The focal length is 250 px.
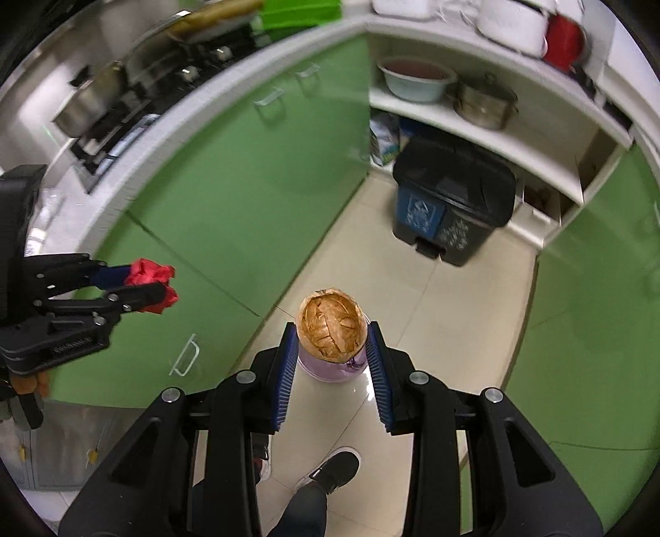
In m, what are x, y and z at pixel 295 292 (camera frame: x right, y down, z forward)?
(-0.134, 0.095, 0.989)

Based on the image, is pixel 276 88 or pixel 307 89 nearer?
pixel 276 88

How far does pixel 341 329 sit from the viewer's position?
4.72 inches

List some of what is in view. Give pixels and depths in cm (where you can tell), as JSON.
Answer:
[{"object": "stove", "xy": [124, 112]}, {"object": "pan", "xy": [87, 112]}, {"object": "worktop", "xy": [152, 143], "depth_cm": 27.8}]

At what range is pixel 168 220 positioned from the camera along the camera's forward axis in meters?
0.370

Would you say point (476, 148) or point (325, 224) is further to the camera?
point (325, 224)

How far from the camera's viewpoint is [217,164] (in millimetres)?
411

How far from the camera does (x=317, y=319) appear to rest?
0.121 meters

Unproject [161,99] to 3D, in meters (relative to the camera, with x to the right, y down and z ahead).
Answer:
(-0.353, -0.353, 0.357)

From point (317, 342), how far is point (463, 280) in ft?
3.196

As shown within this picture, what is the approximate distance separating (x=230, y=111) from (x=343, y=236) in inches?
29.80

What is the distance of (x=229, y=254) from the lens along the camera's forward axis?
0.572m

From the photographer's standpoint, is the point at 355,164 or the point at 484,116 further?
the point at 355,164

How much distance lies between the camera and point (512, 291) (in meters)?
0.871

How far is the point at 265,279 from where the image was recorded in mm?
785

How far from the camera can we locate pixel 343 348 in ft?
0.380

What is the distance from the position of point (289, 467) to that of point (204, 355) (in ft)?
1.691

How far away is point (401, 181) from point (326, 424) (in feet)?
2.755
